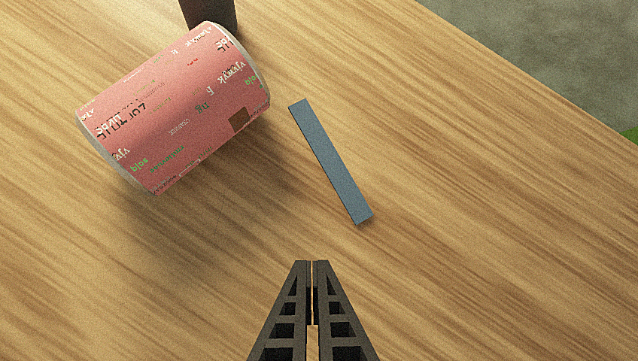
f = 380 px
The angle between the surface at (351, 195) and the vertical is 90 degrees.
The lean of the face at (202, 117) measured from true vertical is 47 degrees.
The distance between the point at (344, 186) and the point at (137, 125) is 155mm.
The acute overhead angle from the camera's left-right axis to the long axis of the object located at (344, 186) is 60 degrees.
